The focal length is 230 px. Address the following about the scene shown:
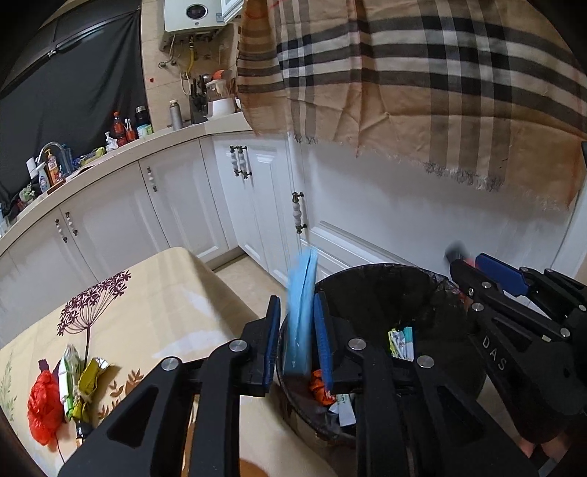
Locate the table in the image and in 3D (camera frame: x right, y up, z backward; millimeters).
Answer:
(165, 294), at (-155, -56, -230)

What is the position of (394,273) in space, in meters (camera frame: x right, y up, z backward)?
(0.159, -0.045, -0.340)

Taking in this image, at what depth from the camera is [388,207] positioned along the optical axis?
383 mm

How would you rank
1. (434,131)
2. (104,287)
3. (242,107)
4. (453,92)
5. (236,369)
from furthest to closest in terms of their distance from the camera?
(242,107) → (104,287) → (434,131) → (453,92) → (236,369)

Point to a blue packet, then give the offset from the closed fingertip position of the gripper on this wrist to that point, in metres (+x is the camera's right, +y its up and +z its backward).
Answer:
[301, 316], offset (0.003, 0.000, 0.020)

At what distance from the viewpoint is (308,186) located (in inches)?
21.27

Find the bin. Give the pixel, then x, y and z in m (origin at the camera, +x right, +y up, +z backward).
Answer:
(371, 294), at (0.124, -0.079, -0.354)

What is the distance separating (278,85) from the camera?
15.30 inches

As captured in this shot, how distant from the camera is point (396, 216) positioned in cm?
37.8

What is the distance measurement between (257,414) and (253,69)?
1.797ft

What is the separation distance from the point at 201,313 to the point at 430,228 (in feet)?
1.173

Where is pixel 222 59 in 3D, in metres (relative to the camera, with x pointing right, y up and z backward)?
(-0.497, 1.260, -1.064)

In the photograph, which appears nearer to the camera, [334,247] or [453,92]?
[453,92]

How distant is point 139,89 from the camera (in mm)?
932

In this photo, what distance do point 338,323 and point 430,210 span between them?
0.312m

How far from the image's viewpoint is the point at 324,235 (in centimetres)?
58.3

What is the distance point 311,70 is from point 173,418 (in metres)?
0.432

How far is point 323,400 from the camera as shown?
270mm

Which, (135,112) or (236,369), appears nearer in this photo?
(236,369)

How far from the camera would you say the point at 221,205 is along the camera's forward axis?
110.1 cm
